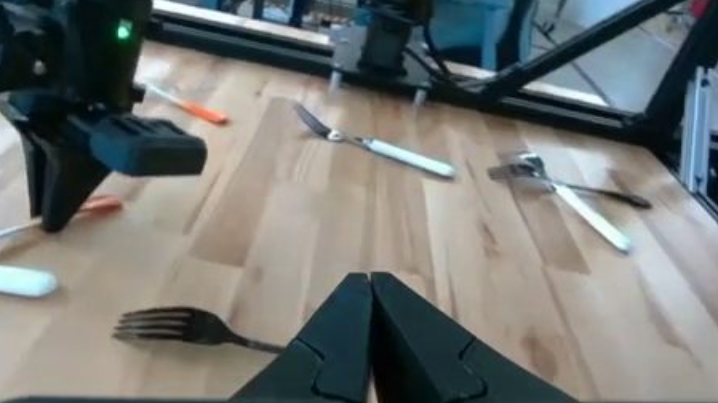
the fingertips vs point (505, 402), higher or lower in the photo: higher
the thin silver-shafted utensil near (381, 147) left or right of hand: right
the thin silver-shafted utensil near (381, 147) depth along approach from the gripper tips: 41 centimeters
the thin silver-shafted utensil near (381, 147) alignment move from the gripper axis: right 4 centimeters / down 6 centimeters
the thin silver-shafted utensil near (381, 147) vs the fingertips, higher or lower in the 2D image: higher
